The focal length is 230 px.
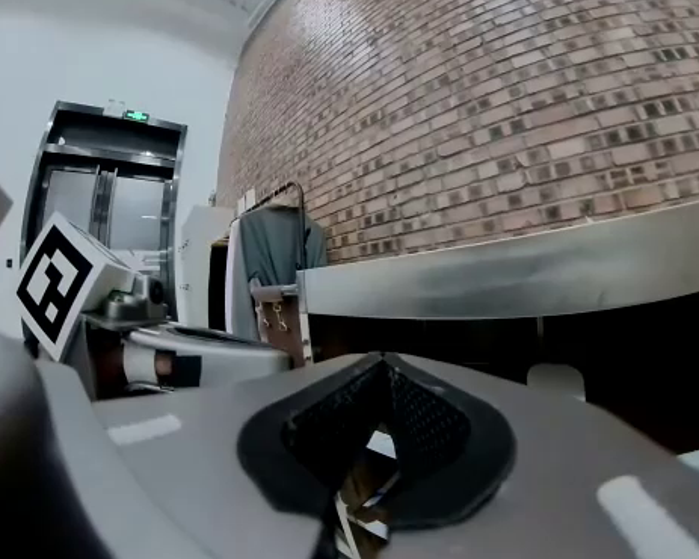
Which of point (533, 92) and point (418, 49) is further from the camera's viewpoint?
point (418, 49)

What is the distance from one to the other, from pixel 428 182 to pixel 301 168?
0.89m

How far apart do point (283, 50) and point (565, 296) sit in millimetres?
2774

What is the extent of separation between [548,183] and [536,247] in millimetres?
546

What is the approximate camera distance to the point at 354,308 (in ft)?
1.11

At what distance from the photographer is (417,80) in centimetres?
70.2

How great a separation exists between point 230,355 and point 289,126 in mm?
1746

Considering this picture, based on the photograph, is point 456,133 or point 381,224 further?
point 381,224

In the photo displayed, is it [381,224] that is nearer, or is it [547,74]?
[547,74]

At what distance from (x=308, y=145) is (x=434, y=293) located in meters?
1.34

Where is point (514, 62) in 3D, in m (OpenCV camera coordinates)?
(0.536, -0.723, 0.429)

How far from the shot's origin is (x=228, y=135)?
258.1cm

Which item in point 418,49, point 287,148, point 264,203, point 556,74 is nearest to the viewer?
point 556,74

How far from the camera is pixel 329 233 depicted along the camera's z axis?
1157 millimetres

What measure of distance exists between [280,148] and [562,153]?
5.558 ft

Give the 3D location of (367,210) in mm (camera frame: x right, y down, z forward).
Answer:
(75, -299, 963)

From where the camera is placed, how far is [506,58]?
442 mm

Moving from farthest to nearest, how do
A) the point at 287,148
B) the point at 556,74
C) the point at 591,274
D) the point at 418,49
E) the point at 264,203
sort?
the point at 287,148 > the point at 264,203 > the point at 418,49 > the point at 556,74 > the point at 591,274

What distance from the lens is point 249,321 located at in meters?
0.80

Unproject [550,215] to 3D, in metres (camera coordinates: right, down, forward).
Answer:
(0.563, -0.164, 0.475)

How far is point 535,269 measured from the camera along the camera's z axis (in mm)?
169

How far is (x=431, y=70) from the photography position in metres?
0.65

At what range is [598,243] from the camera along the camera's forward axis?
12.5cm
